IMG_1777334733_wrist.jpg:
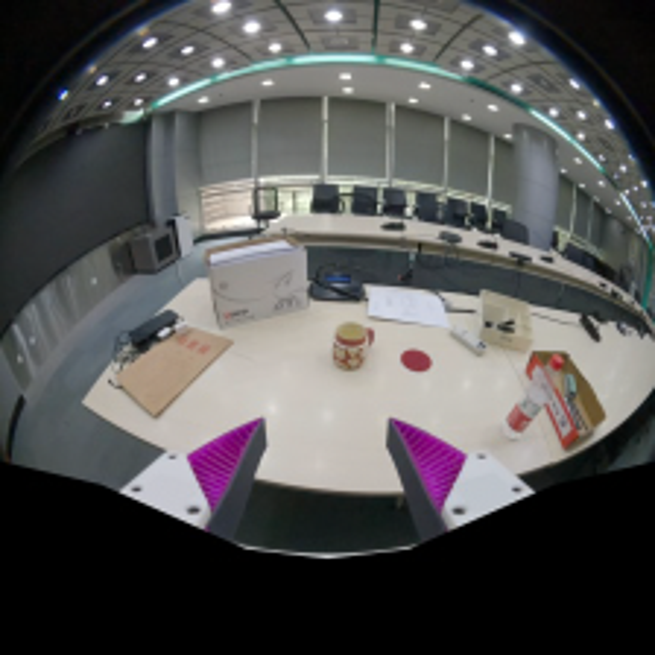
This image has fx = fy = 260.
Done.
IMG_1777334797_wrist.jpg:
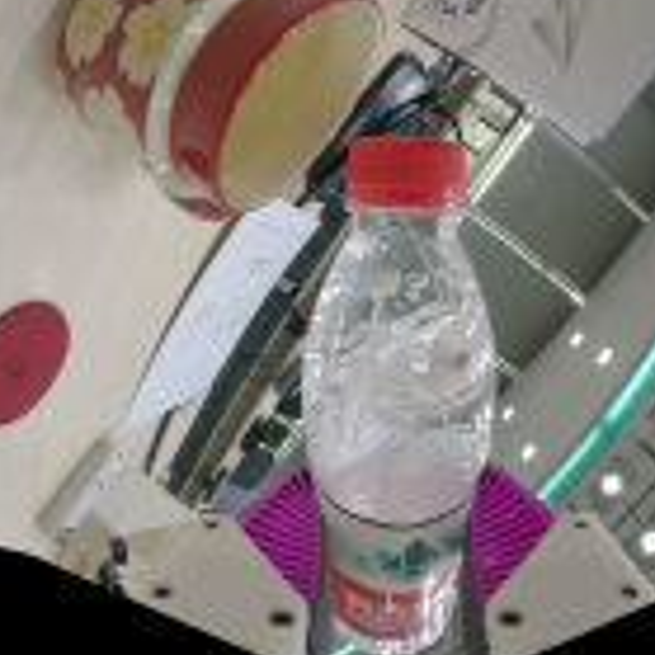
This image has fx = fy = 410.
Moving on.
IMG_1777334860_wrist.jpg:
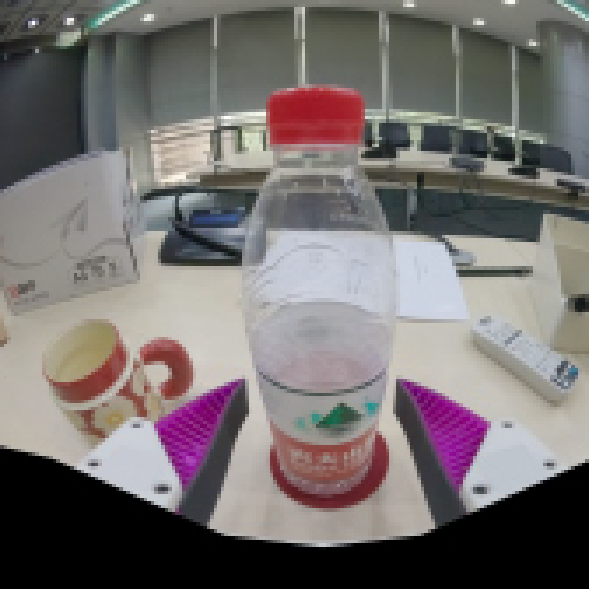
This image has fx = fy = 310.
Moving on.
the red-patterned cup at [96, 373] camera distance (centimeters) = 17.0
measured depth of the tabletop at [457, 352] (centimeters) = 28.9
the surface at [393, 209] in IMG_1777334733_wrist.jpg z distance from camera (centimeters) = 474.3
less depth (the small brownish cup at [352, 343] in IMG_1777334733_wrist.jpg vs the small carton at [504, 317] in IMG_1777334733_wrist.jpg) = small brownish cup
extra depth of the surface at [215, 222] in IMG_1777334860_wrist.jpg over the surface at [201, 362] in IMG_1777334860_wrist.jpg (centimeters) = 24.2
